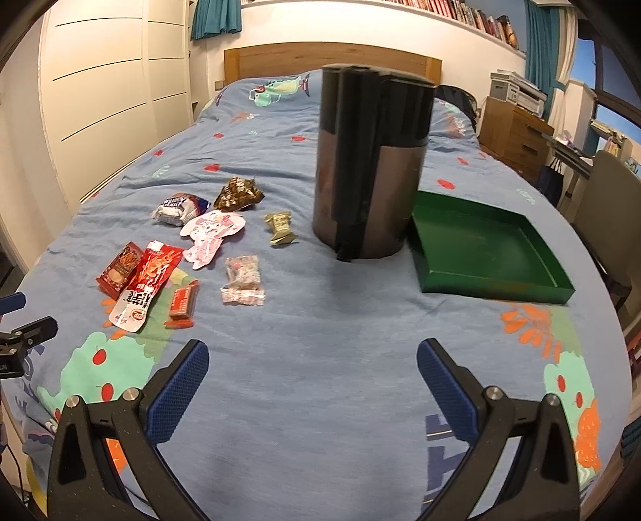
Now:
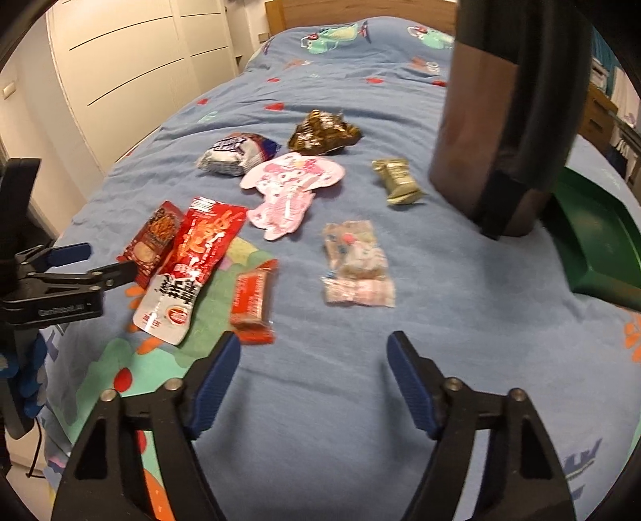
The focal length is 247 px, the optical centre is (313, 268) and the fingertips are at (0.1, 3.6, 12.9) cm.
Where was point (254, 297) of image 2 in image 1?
[183, 300]
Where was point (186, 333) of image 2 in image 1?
[142, 325]
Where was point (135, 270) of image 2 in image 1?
[108, 288]
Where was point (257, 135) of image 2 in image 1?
[194, 196]
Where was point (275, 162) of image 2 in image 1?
[204, 217]
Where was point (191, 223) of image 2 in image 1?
[147, 258]
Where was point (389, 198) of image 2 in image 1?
[270, 240]
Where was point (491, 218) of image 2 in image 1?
[345, 248]
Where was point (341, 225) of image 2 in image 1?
[236, 259]
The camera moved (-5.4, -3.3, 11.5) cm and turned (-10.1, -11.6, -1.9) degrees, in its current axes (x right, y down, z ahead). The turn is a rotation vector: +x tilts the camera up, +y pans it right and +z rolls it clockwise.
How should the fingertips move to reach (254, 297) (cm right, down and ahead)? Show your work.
Same point in image 1: (183, 300)
Lens distortion: too large to triangulate
Depth by eye ≈ 16.1 cm
Right of the camera = (x - centre x) * depth / focal length = (254 - 313) * 16.1 / 247 = -3.8 cm
Down from the camera = (y - centre y) * depth / focal length = (297 - 268) * 16.1 / 247 = 1.9 cm
Offset = (right, down, depth) - fingertips = (-3.8, 1.9, 16.1) - (0.1, 3.6, 12.9) = (-3.9, -1.7, 3.2) cm
Would the fingertips close on that exact spot? no
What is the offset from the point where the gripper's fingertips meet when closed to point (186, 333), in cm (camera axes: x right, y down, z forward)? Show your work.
Same point in image 1: (142, 325)
Lens distortion: too large to triangulate
Depth by eye ≈ 16.3 cm
Right of the camera ≈ -9.5 cm
Down from the camera ≈ 4.8 cm
Offset = (right, down, depth) - fingertips = (-9.5, 4.8, 16.3) - (0.1, 3.6, 12.9) = (-9.6, 1.2, 3.4) cm
Would the fingertips close on that exact spot? no
